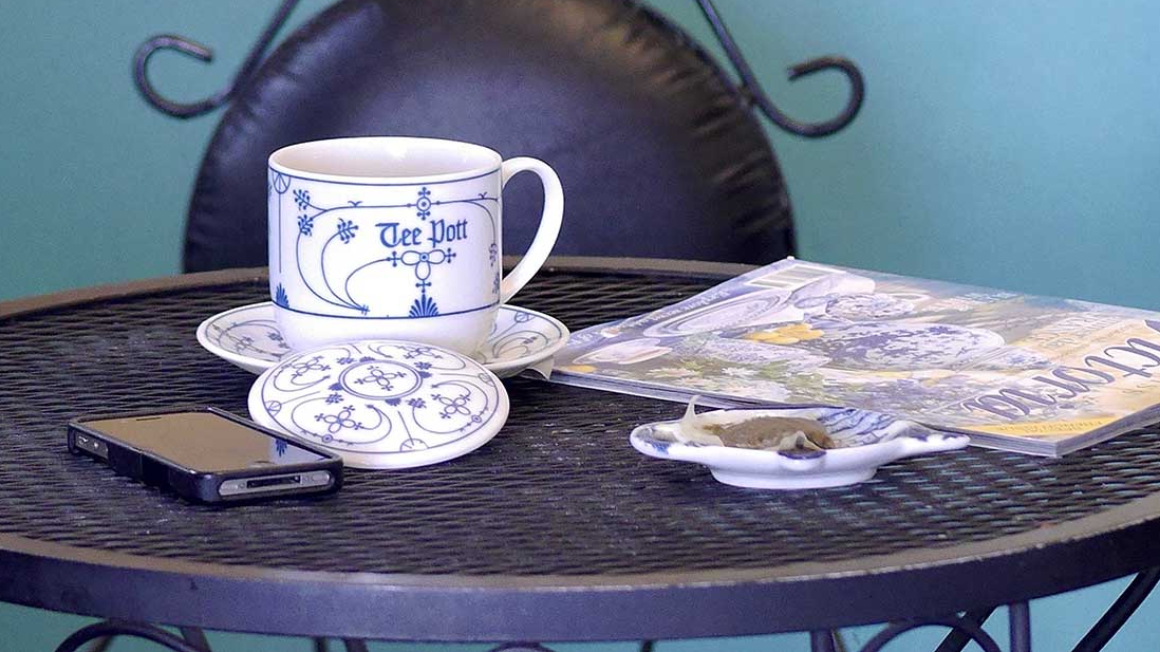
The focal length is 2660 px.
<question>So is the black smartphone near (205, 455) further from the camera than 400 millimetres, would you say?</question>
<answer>yep</answer>
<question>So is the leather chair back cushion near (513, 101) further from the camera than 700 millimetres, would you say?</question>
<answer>yep</answer>
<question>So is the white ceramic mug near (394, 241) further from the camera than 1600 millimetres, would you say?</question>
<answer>nope</answer>
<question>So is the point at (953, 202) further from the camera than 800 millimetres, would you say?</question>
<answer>yep</answer>
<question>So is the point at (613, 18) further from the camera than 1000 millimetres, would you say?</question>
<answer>yep</answer>
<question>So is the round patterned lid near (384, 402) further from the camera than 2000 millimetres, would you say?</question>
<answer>nope</answer>
